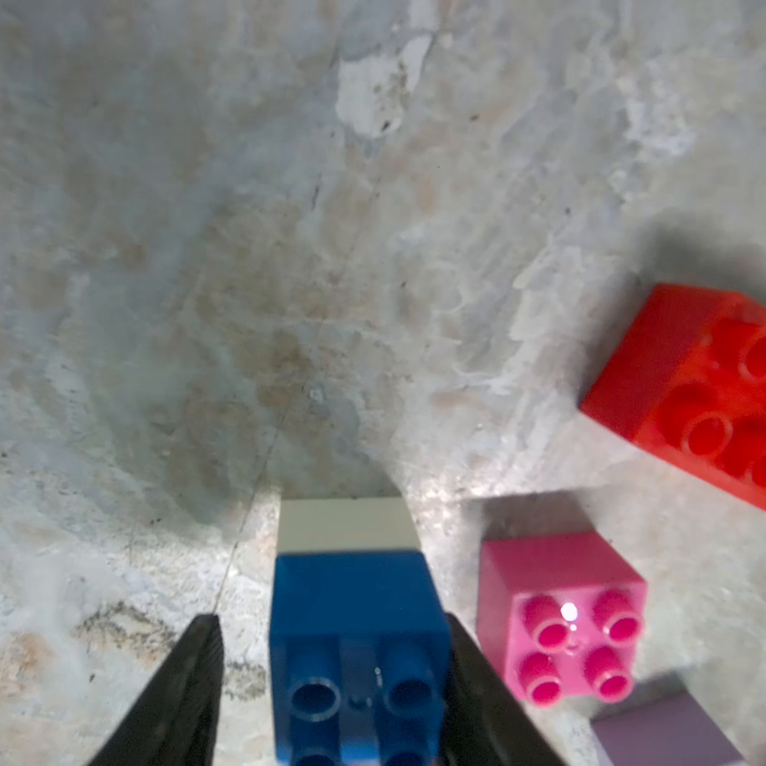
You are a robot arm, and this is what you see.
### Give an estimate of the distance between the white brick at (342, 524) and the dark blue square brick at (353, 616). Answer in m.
0.025 m

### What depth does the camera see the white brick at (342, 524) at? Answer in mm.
104 mm

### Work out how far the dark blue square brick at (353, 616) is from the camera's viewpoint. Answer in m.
0.081 m

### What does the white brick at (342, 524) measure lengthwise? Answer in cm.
3.2 cm

